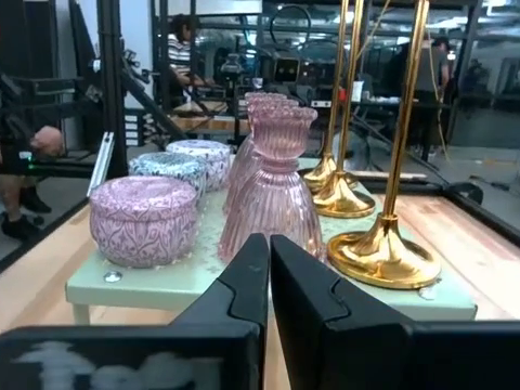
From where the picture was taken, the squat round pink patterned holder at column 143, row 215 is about 185 millimeters away.
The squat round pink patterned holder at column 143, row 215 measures 58 millimeters across.
